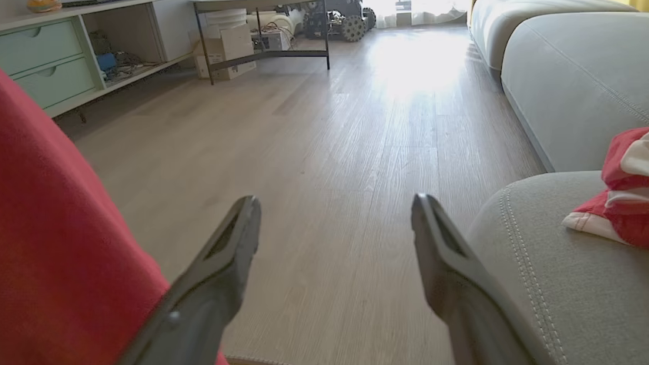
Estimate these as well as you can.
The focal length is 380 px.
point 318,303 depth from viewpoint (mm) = 780
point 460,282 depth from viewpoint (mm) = 83
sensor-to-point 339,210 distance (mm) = 1044
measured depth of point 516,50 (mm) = 1318
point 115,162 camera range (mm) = 1457
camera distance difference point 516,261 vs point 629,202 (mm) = 83
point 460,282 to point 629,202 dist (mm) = 287
